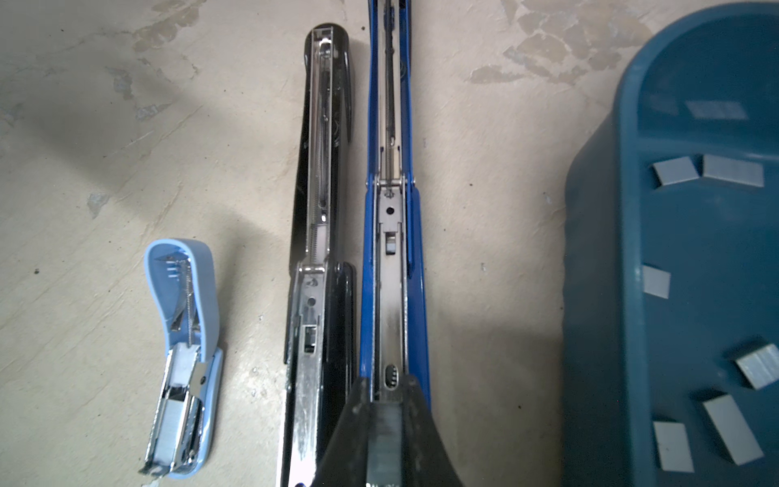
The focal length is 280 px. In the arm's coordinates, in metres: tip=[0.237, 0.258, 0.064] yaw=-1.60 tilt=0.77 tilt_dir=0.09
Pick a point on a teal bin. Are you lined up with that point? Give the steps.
Teal bin: pixel (702, 126)
Spot straight below the gripper: (382, 396)
Error right in the picture ~ 0.161 m
Error up in the picture ~ 0.114 m
Picture right, in the arm's axes = (cos(yaw), sin(yaw)) = (cos(-1.60), sin(-1.60)) = (-0.029, -1.000)
Picture up, in the arm's axes = (-sin(yaw), cos(yaw)) = (1.000, -0.029)
Move = error right * picture right + error up * picture up = 0.161 * (-0.029, -1.000) + 0.114 * (1.000, -0.029) = (0.109, -0.164) m
New position = tip + move = (0.237, 0.258) + (0.109, -0.164) = (0.346, 0.094) m
Distance to move = sqrt(0.109**2 + (-0.164)**2) = 0.197 m
Lined up (within 0.02 m)? 0.197 >= 0.02, so no
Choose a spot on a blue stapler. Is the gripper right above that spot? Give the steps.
Blue stapler: pixel (177, 261)
Spot straight below the gripper: (382, 396)
Error right in the picture ~ -0.103 m
Error up in the picture ~ 0.051 m
Picture right, in the arm's axes = (cos(yaw), sin(yaw)) = (cos(-1.60), sin(-1.60)) = (-0.029, -1.000)
Picture up, in the arm's axes = (-sin(yaw), cos(yaw)) = (1.000, -0.029)
Move = error right * picture right + error up * picture up = -0.103 * (-0.029, -1.000) + 0.051 * (1.000, -0.029) = (0.054, 0.102) m
New position = tip + move = (0.237, 0.258) + (0.054, 0.102) = (0.291, 0.360) m
Distance to move = sqrt(0.054**2 + 0.102**2) = 0.115 m
Lined up (within 0.02 m)? 0.115 >= 0.02, so no
